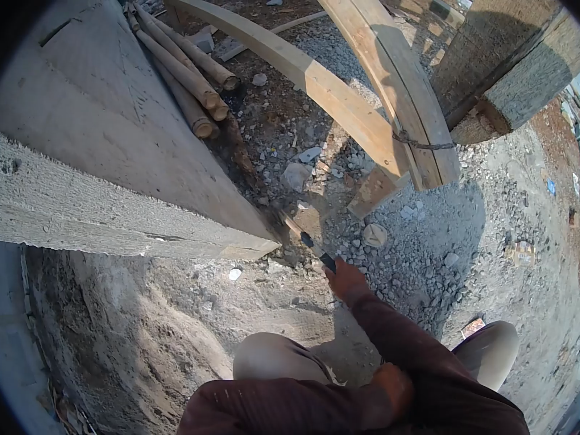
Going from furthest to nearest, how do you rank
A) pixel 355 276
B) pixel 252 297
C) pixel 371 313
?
pixel 252 297
pixel 355 276
pixel 371 313

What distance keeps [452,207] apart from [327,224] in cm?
45.1

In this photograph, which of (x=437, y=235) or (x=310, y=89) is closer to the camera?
(x=310, y=89)

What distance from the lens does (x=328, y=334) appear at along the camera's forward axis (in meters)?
0.59

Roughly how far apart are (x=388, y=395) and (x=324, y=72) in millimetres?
475

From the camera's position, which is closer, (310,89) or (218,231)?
(218,231)

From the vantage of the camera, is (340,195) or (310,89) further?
(340,195)

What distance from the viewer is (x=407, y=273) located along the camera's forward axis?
61.2 centimetres

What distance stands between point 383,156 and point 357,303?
0.30 meters

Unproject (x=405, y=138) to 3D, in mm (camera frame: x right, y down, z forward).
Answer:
(111, -80, 188)

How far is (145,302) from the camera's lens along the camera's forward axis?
0.63 meters

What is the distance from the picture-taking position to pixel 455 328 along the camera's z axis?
0.54 metres

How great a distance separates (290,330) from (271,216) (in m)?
0.35

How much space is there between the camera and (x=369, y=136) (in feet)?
0.97

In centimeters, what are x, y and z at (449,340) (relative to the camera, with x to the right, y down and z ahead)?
(54.7, 42.0, 53.4)

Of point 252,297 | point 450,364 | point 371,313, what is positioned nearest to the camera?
point 450,364

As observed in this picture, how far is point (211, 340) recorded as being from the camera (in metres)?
0.59

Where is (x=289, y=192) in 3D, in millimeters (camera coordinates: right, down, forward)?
(-2, -79, 693)

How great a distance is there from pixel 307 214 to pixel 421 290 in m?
0.45

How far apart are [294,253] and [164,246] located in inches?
18.14

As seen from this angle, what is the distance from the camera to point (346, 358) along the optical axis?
1.862 ft

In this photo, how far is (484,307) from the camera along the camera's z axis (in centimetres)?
53.1

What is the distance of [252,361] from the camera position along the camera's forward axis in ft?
0.91
